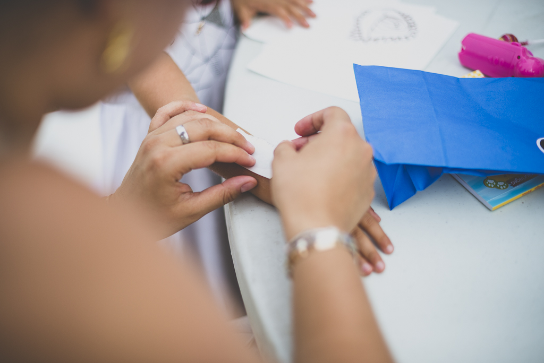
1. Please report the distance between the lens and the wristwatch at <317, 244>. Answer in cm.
29.8
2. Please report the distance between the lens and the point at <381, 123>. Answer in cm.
40.2
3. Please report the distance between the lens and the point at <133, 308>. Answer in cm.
26.4
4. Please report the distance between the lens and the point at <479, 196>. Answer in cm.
39.4
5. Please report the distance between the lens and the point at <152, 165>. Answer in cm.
39.3
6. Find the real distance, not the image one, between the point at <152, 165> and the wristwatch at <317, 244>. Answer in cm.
20.4
